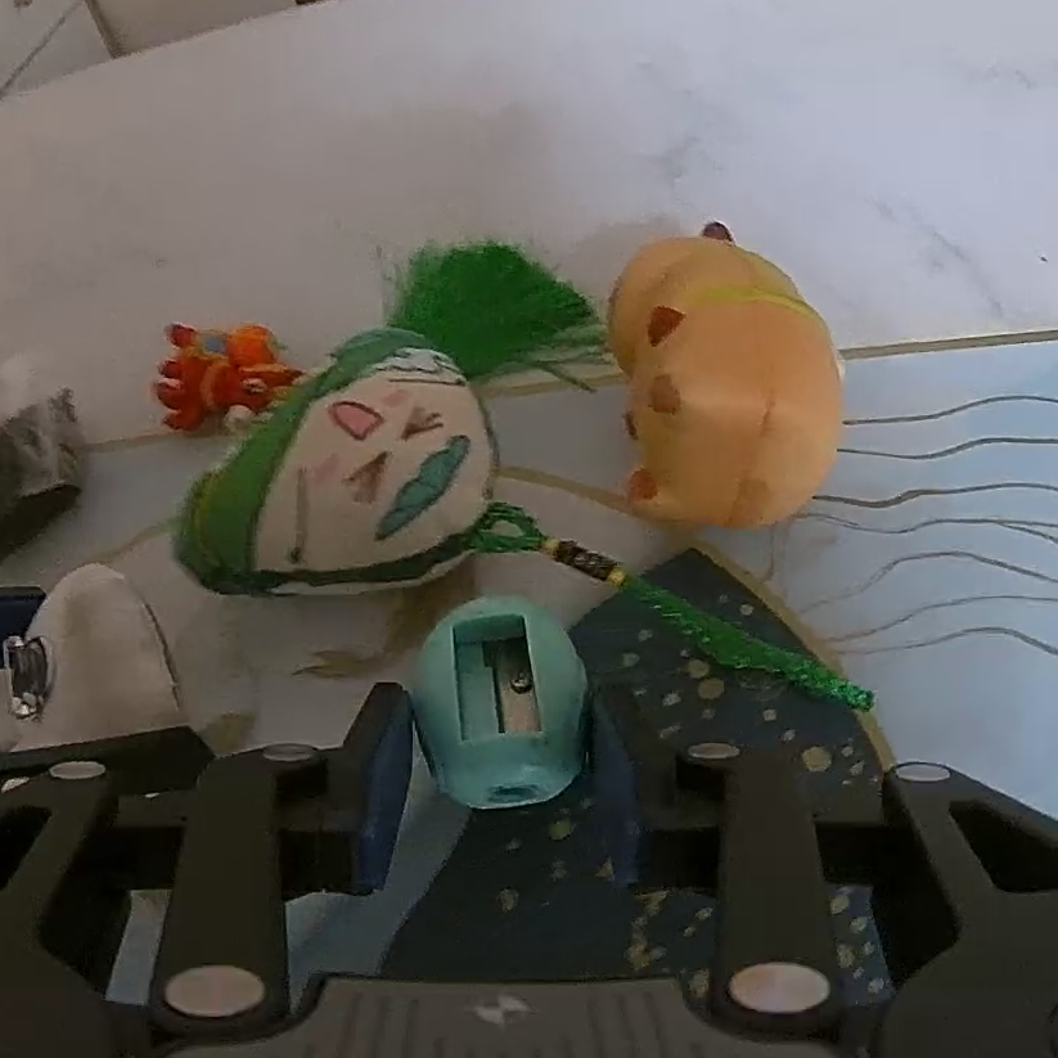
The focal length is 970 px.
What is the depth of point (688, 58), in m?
0.337
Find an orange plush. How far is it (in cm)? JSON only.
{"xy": [733, 367], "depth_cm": 17.5}
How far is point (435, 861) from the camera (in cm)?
17.6
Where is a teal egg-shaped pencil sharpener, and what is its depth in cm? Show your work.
Pixel: (496, 685)
Edge pixels: (498, 597), (498, 807)
Span in the image = 807 − 597 = 210 px
True span ≈ 3.2 cm
Distance from the camera = focal length × true span / span in the image = 970 × 3.2 / 210 = 14.8 cm
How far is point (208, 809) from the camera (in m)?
0.082
